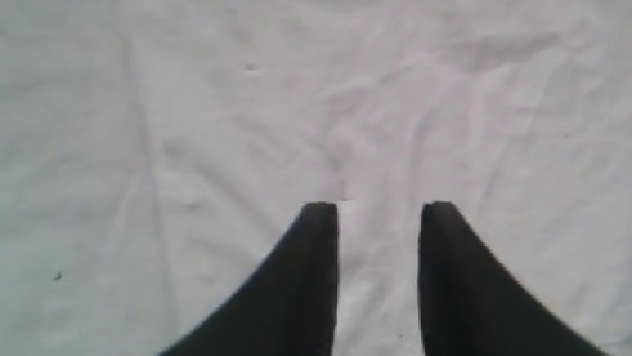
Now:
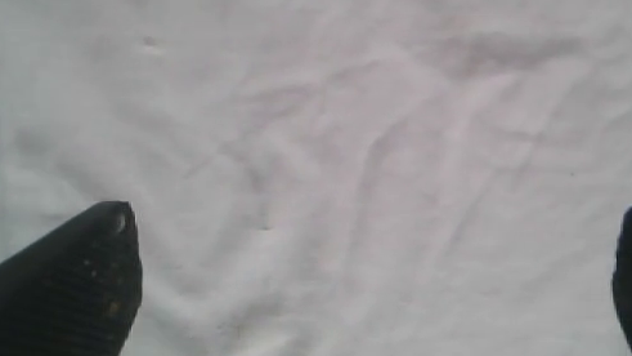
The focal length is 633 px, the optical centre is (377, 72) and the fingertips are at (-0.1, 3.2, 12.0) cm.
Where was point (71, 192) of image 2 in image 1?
[204, 186]
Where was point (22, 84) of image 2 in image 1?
[166, 107]
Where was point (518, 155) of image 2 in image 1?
[523, 126]
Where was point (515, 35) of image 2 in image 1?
[508, 35]
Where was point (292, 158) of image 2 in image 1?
[358, 144]
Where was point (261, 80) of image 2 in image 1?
[331, 87]
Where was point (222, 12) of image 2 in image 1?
[299, 40]
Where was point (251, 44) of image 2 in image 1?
[321, 61]
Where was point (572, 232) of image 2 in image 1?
[573, 183]
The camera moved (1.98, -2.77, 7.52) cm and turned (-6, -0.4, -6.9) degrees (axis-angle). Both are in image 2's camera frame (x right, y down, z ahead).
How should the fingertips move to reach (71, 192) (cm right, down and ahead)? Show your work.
In image 1: (204, 186)
Lens distortion: small
With the camera's turn undone = (204, 186) rotated by (6, 0.4, 6.9) degrees = (202, 98)
Shift in x = 202 - 71 = 131 px
Pixels from centre = 202 - 377 = -175 px
Depth = (focal length * move right - pixels from centre * move ahead) / shift = (633 * 1.98 - (-175) * 7.52) / 131 = (1253.34 - (-1316)) / 131 = 2569.34 / 131 = 19.6 cm
Right of the camera = (x - centre x) * depth / focal length = (71 - 377) * 19.6 / 633 = -9.5 cm
Down from the camera = (y - centre y) * depth / focal length = (192 - 72) * 19.6 / 633 = 3.7 cm
Offset = (right, down, depth) - fingertips = (-9.5, 3.7, 19.6) - (-0.1, 3.2, 12.0) = (-9.4, 0.5, 7.6) cm
Would the fingertips close on that exact spot? no
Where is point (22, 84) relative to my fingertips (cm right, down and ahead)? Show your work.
In image 1: (166, 107)
Lens distortion: small
With the camera's turn undone = (166, 107) rotated by (6, 0.4, 6.9) degrees = (172, 15)
Shift in x = 172 - 22 = 150 px
Pixels from centre = 172 - 377 = -205 px
Depth = (focal length * move right - pixels from centre * move ahead) / shift = (633 * 1.98 - (-205) * 7.52) / 150 = (1253.34 - (-1541.6)) / 150 = 2794.94 / 150 = 18.6 cm
Right of the camera = (x - centre x) * depth / focal length = (22 - 377) * 18.6 / 633 = -10.4 cm
Down from the camera = (y - centre y) * depth / focal length = (84 - 72) * 18.6 / 633 = 0.4 cm
Offset = (right, down, depth) - fingertips = (-10.4, 0.4, 18.6) - (-0.1, 3.2, 12.0) = (-10.3, -2.8, 6.6) cm
Would the fingertips close on that exact spot? no
